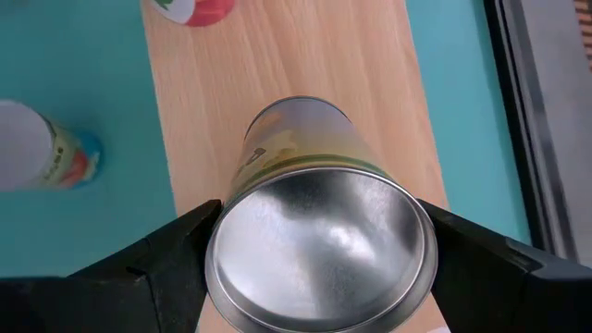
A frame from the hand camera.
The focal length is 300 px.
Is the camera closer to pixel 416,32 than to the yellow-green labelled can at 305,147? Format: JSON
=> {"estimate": false}
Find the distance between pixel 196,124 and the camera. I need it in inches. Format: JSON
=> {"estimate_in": 7.9}
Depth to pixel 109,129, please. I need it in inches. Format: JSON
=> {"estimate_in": 12.6}
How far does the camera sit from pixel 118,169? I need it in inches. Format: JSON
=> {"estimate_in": 12.6}
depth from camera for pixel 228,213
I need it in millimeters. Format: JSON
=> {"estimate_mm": 78}
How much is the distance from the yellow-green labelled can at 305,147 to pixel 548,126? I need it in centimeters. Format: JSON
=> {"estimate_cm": 183.8}
